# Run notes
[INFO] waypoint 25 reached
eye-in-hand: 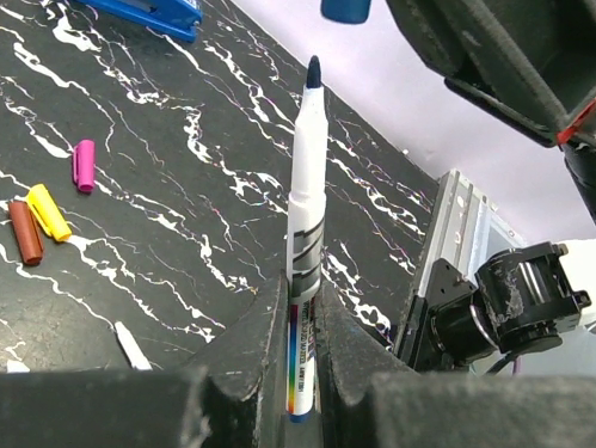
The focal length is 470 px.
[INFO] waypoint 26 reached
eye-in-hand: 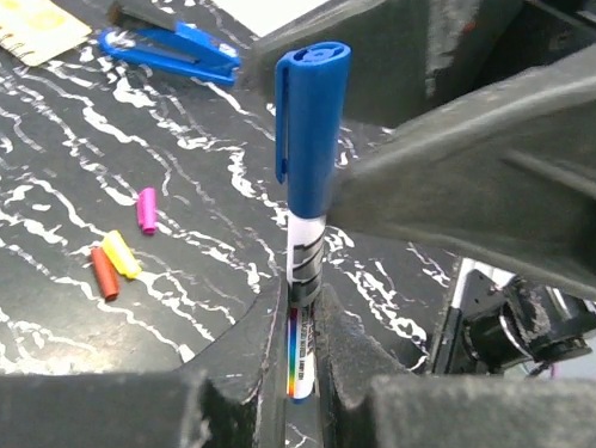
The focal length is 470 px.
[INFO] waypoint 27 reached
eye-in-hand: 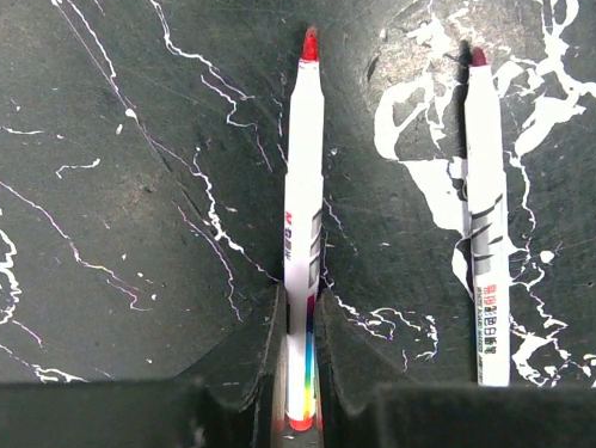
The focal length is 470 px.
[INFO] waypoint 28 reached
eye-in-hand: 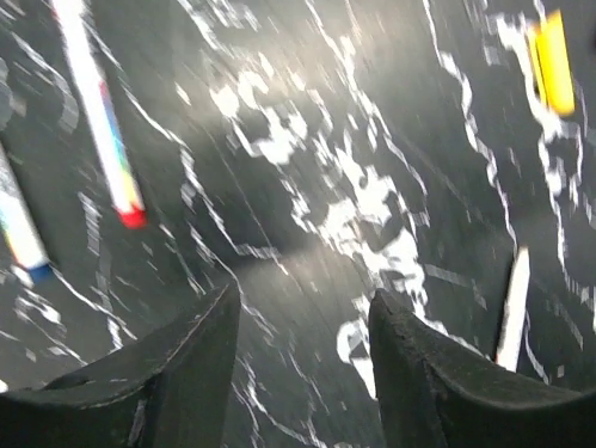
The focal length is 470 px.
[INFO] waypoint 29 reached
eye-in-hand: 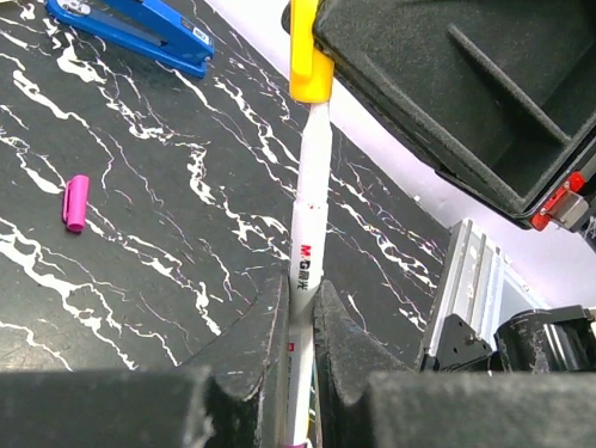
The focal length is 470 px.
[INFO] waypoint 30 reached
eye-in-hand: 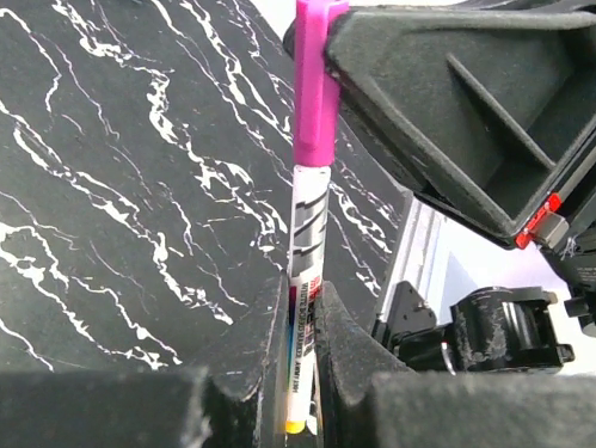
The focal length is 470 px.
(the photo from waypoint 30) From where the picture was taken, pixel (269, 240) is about 39.8 cm away.
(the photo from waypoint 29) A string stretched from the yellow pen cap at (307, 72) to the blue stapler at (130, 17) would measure 39.0 cm.
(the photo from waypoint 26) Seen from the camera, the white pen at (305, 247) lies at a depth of 12.4 cm.
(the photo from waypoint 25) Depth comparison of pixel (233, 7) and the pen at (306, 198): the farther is pixel (233, 7).
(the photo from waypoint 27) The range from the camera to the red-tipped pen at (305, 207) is 12.4 cm.
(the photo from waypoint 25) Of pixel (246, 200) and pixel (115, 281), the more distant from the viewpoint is pixel (246, 200).
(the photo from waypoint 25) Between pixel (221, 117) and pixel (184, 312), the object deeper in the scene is pixel (221, 117).
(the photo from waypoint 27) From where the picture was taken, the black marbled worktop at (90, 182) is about 12.8 cm away.
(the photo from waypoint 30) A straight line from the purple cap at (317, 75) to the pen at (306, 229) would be 4.1 cm long.
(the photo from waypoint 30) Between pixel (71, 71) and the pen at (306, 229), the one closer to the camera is the pen at (306, 229).
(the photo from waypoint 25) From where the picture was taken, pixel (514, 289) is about 39.6 cm away.
